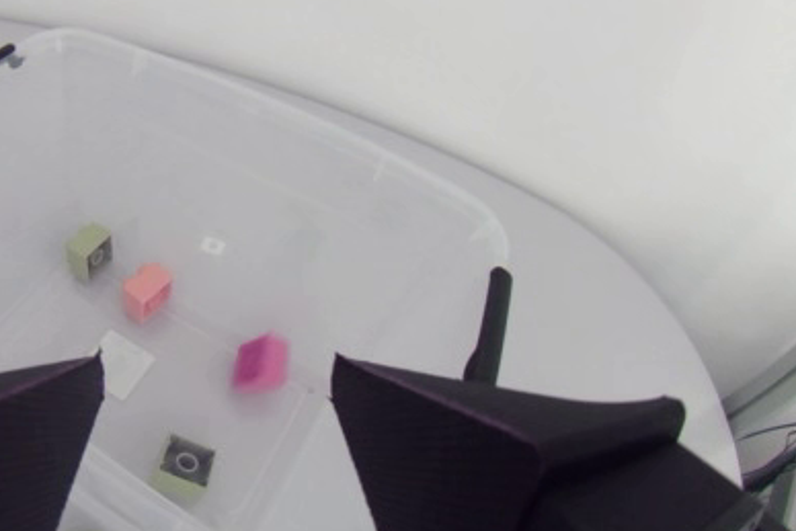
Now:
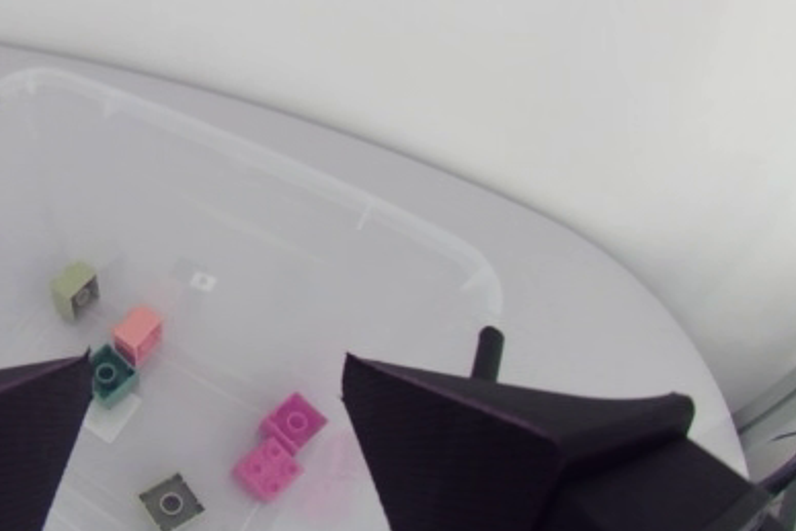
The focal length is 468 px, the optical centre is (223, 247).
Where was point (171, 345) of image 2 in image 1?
[181, 305]
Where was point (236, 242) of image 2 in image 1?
[256, 197]
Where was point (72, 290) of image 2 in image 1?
[87, 250]
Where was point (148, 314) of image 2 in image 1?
[159, 272]
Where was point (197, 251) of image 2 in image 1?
[217, 207]
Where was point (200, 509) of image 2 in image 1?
[213, 468]
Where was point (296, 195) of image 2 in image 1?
[316, 150]
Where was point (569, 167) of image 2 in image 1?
[563, 151]
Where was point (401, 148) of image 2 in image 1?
[401, 129]
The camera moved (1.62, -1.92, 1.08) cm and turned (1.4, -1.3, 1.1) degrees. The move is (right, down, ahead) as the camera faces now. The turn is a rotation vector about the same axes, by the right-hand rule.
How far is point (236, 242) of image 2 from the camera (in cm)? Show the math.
In image 1: (256, 197)
Lens distortion: small
With the camera's turn undone = (256, 197) rotated by (-1.4, 1.3, -1.1) degrees = (266, 208)
Disparity in y = 208 - 242 = -34 px
Pixels from centre = 208 - 247 = -39 px
Depth = (focal length · move down - pixels from centre · move ahead) / disparity = (468 · (-1.92) - (-39) · 1.08) / (-34) = (-898.56 - (-42.12)) / (-34) = -856.44 / (-34) = 25.2 cm
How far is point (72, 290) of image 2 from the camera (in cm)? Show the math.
In image 1: (87, 250)
Lens distortion: small
With the camera's turn undone = (87, 250) rotated by (-1.4, 1.3, -1.1) degrees = (99, 264)
Disparity in x = 99 - 72 = 27 px
Pixels from centre = 99 - 223 = -124 px
Depth = (focal length · move right - pixels from centre · move ahead) / disparity = (468 · 1.62 - (-124) · 1.08) / 27 = (758.16 - (-133.92)) / 27 = 892.08 / 27 = 33.0 cm
